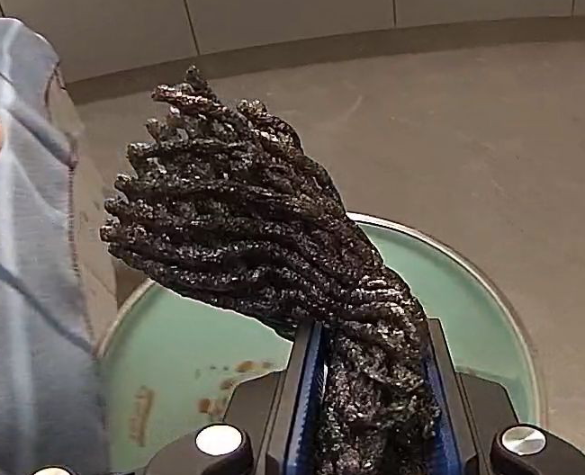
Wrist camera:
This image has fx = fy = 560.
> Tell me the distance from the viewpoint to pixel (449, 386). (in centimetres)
That's 9.1 centimetres.
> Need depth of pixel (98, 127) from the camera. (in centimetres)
Roughly 117.6 centimetres.
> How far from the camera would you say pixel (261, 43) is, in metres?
That's 1.145 metres.
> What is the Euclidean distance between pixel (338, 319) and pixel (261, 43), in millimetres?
Estimated: 1121 millimetres.
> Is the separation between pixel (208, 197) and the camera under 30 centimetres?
yes
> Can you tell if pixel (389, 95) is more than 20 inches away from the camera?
yes
